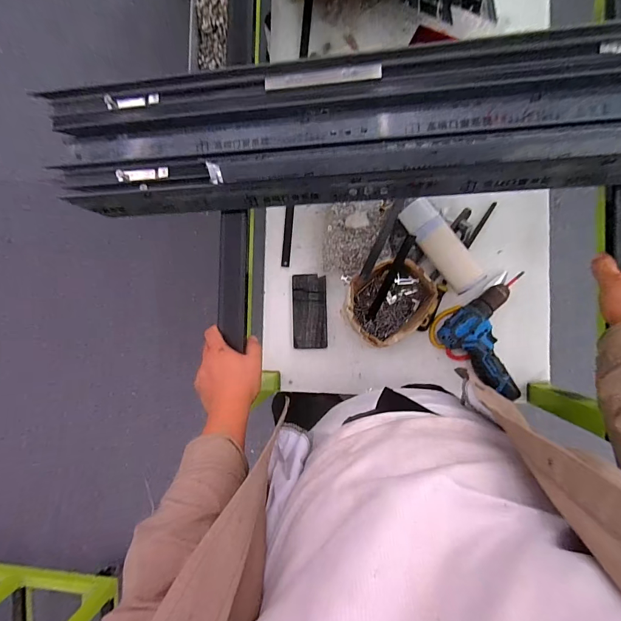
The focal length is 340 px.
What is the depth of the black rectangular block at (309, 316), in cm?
77.1
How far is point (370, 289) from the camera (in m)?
0.67
